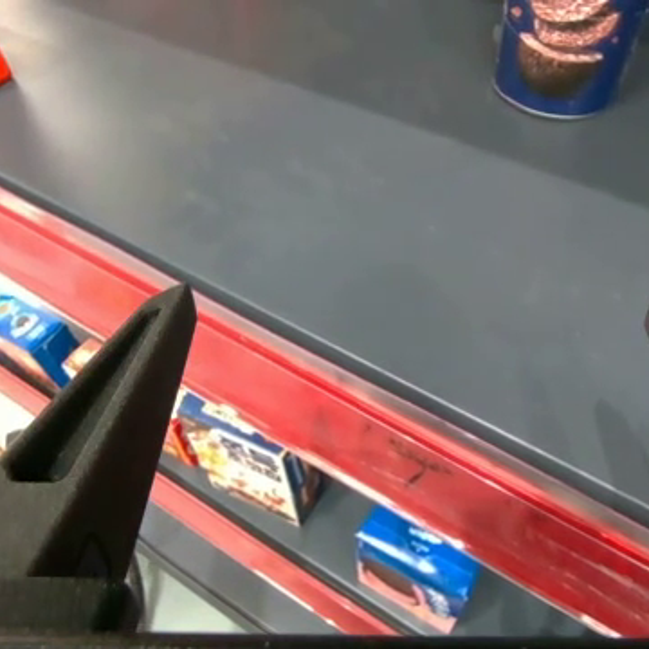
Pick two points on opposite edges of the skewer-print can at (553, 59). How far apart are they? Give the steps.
Physical span ~ 5.7 cm
Edges: (498, 59), (628, 59)
Span in pixels = 628 - 498 = 130 px
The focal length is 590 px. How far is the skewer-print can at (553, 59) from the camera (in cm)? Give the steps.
Distance from the camera = focal length * physical span / span in pixels = 590 * 5.7 / 130 = 25.9 cm
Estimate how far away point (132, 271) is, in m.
0.232
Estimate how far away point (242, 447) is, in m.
0.407
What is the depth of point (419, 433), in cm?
19.3
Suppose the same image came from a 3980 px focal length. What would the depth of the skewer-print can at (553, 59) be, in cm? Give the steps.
Distance from the camera = focal length * physical span / span in pixels = 3980 * 5.7 / 130 = 174.5 cm
